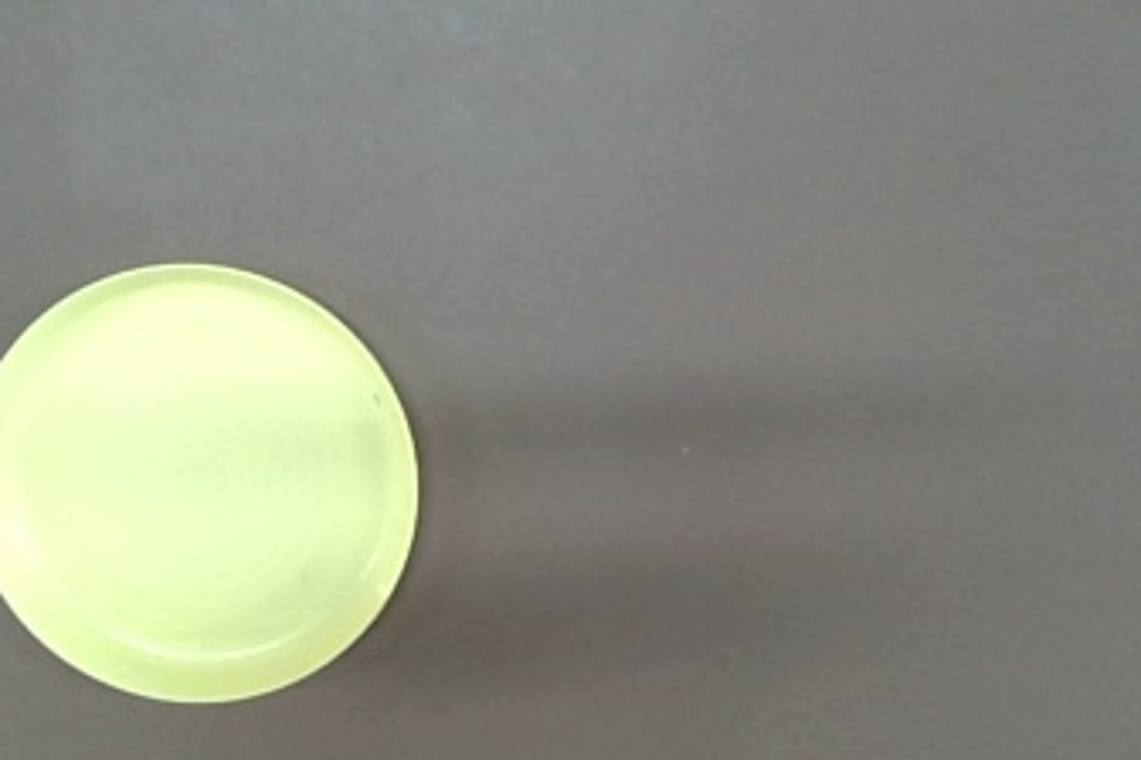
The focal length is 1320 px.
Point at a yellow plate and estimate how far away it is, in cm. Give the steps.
Location: (195, 459)
Endpoints: (191, 266), (191, 700)
Size in pixels = 700 - 266 = 434 px
Real size ≈ 18.4 cm
Distance from the camera = focal length × real size / size in pixels = 1320 × 18.4 / 434 = 56.0 cm
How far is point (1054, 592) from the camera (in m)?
0.568
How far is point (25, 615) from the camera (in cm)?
55.4
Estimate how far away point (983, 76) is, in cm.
53.8
